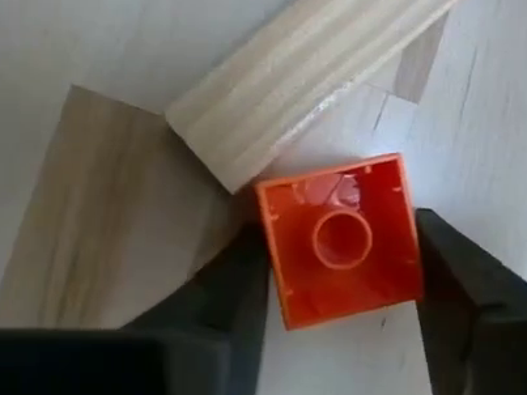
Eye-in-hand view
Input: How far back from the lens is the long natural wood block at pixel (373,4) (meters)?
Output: 0.090 m
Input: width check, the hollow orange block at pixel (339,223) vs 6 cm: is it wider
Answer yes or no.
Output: no
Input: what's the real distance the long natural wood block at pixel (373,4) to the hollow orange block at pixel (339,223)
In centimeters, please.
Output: 4.7 cm
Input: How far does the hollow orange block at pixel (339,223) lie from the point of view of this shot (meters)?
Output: 0.089 m
